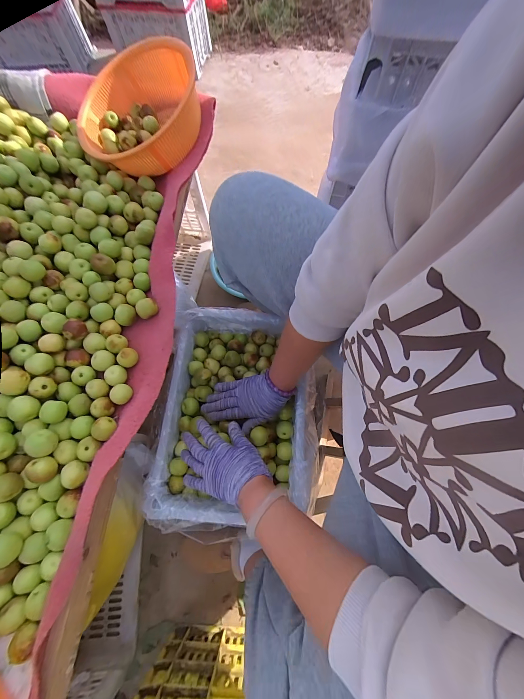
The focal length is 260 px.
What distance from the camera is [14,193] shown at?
458mm

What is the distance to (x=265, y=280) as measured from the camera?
408 millimetres

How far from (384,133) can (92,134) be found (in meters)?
0.588

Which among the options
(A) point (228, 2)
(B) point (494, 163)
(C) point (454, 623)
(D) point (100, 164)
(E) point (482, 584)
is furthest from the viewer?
(A) point (228, 2)

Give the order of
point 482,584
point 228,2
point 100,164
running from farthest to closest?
1. point 228,2
2. point 100,164
3. point 482,584

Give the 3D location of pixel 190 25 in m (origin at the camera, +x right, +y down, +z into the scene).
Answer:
(-0.245, -1.111, 0.905)

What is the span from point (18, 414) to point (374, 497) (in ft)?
1.463

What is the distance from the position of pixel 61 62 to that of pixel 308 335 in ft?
5.164

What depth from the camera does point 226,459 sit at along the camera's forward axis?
1.313 feet

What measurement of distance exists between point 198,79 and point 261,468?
4.681 feet

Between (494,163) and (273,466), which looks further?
(273,466)

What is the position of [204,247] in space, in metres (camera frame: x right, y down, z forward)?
(-0.203, -0.357, 0.928)

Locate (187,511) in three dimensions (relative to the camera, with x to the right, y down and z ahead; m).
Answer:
(-0.132, 0.288, 0.470)

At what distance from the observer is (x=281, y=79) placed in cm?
123.3

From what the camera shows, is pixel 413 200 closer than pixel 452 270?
No

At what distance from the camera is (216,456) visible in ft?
1.347

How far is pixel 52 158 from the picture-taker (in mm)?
503

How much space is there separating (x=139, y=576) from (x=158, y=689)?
22.3 centimetres

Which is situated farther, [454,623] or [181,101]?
[181,101]

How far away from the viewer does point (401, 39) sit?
0.423 meters

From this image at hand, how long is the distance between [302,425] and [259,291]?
272mm

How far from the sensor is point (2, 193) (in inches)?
16.96

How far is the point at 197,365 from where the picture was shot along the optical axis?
0.607 metres
